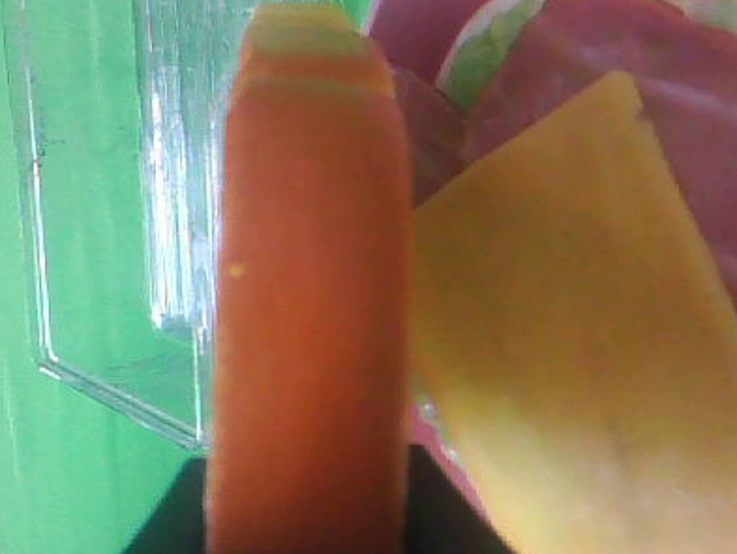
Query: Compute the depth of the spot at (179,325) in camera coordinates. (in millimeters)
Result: 361 mm
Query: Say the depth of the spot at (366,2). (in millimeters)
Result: 258 mm
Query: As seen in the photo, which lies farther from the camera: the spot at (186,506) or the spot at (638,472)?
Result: the spot at (638,472)
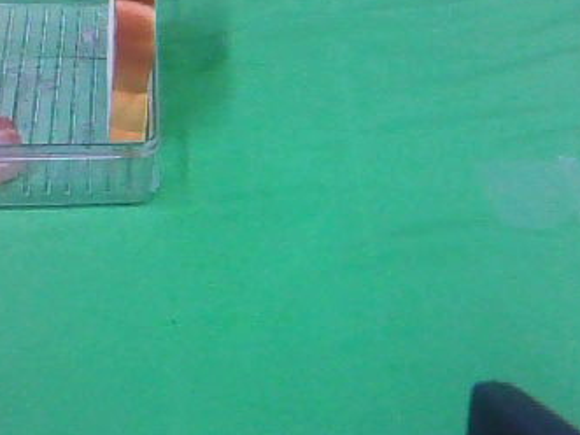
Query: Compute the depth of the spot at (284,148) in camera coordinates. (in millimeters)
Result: 490 mm
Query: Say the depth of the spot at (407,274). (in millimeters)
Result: 441 mm
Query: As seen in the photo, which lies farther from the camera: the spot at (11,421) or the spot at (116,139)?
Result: the spot at (116,139)
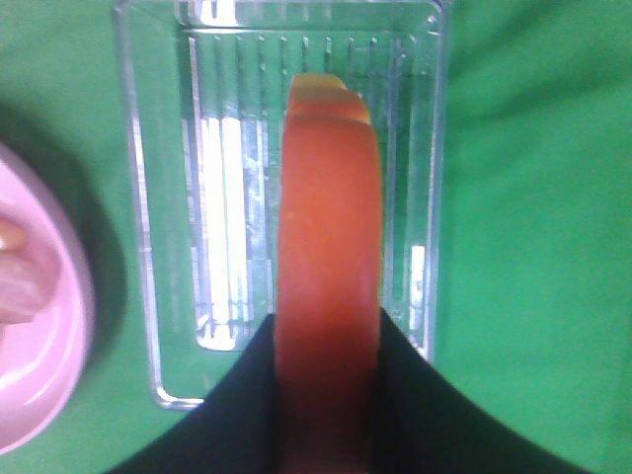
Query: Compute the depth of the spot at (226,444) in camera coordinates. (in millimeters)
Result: 67 mm
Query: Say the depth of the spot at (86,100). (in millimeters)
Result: 261 mm
